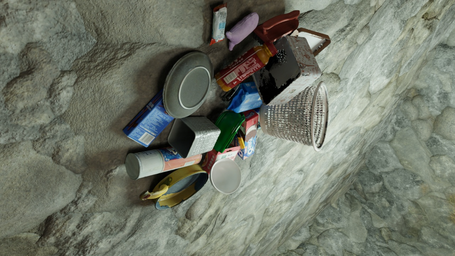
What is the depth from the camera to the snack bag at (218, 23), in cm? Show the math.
Opposite edges: (220, 4), (217, 42)
Actual size parallel to the image plane ≈ 9.0 cm
Apparent size = √((220 - 217)² + (42 - 4)²) = 38 px
Focal length ≈ 330 px
Distance = focal length × actual size / apparent size = 330 × 9.0 / 38 = 78.2 cm
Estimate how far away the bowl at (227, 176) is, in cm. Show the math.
Opposite edges: (225, 158), (225, 194)
Actual size parallel to the image plane ≈ 12.1 cm
Apparent size = 194 - 158 = 36 px
Distance = focal length × actual size / apparent size = 330 × 12.1 / 36 = 110.9 cm
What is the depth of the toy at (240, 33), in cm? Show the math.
Opposite edges: (228, 42), (258, 15)
Actual size parallel to the image plane ≈ 10.2 cm
Apparent size = √((258 - 228)² + (42 - 15)²) = 40 px
Distance = focal length × actual size / apparent size = 330 × 10.2 / 40 = 84.1 cm
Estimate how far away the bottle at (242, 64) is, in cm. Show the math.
Opposite edges: (218, 84), (273, 45)
Actual size parallel to the image plane ≈ 18.0 cm
Apparent size = √((273 - 218)² + (84 - 45)²) = 67 px
Distance = focal length × actual size / apparent size = 330 × 18.0 / 67 = 88.7 cm
